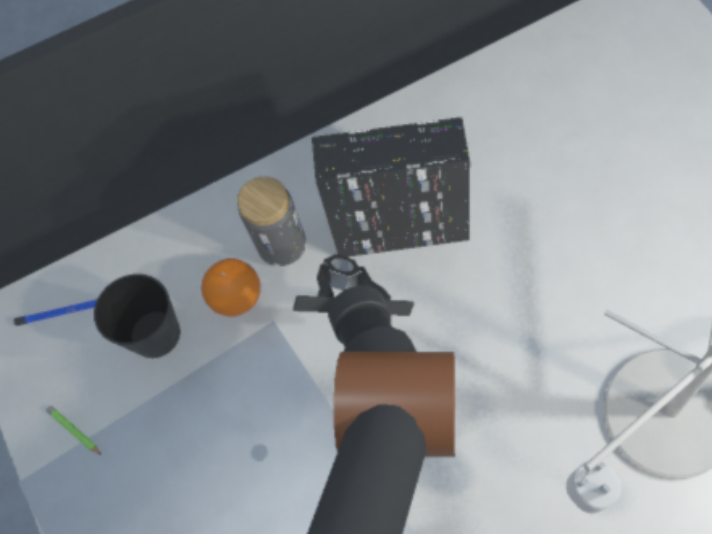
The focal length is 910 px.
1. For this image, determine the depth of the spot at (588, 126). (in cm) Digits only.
118.0
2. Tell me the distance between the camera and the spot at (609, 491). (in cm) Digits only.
79.9
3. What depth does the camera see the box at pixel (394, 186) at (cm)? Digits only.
98.9
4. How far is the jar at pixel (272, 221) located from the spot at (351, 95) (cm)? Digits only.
39.4
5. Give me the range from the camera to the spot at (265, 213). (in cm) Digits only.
103.4
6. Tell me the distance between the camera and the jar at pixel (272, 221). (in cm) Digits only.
103.8
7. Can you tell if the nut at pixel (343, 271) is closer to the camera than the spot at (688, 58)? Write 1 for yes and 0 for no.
1
